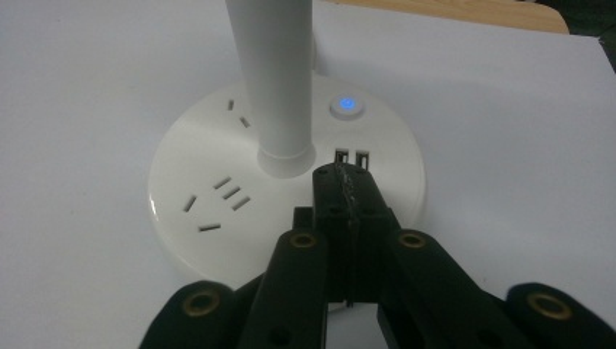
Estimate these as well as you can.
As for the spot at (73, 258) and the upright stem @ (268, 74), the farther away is the spot at (73, 258).
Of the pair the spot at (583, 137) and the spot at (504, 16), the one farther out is the spot at (504, 16).
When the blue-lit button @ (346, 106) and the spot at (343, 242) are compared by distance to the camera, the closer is the spot at (343, 242).
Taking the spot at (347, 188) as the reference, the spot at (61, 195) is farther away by 6.7cm.
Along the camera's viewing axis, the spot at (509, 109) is 19.4cm out.
